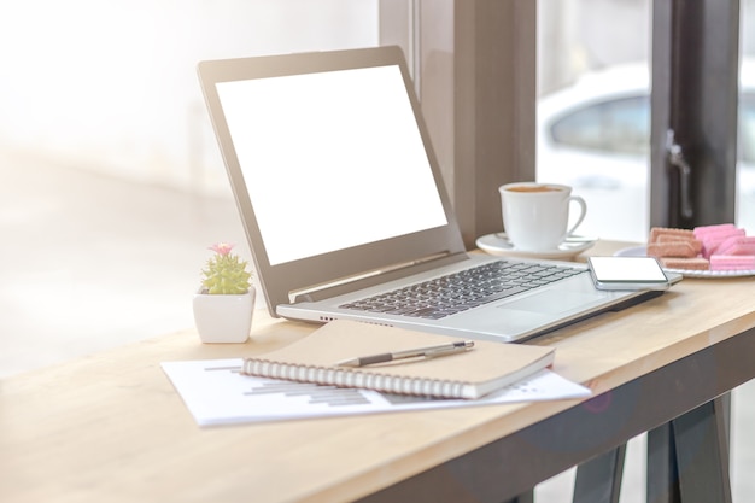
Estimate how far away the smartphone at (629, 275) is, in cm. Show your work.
Edges: (590, 274), (665, 273)
Physical span across the line of sight ≈ 7.8 cm
Span in the image = √((665 − 590)² + (274 − 273)²) = 75 px
Focal length ≈ 1940 px
Distance = focal length × physical span ÷ span in the image = 1940 × 7.8 ÷ 75 = 201.8 cm
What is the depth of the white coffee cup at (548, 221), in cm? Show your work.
Edges: (501, 212), (586, 212)
Physical span across the line of sight ≈ 9.8 cm
Span in the image = 586 − 501 = 85 px
Distance = focal length × physical span ÷ span in the image = 1940 × 9.8 ÷ 85 = 223.7 cm
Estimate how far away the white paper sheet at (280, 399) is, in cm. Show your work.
Edges: (182, 402), (576, 383)
Physical span across the line of sight ≈ 34.1 cm
Span in the image = √((576 − 182)² + (402 − 383)²) = 394 px
Distance = focal length × physical span ÷ span in the image = 1940 × 34.1 ÷ 394 = 167.9 cm
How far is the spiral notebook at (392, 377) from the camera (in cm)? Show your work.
Edges: (243, 371), (553, 349)
Physical span across the line of sight ≈ 27.5 cm
Span in the image = √((553 − 243)² + (371 − 349)²) = 311 px
Distance = focal length × physical span ÷ span in the image = 1940 × 27.5 ÷ 311 = 171.5 cm
